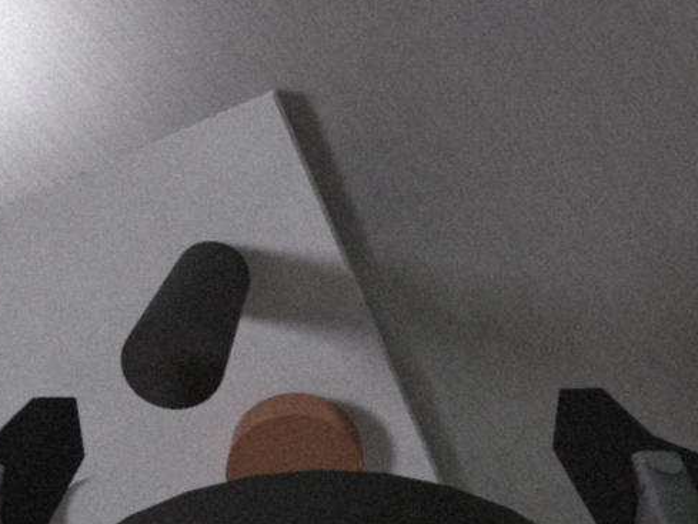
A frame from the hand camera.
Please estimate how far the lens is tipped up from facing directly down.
19°

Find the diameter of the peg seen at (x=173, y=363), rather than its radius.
22 millimetres

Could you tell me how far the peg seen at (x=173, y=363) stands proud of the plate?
53 millimetres

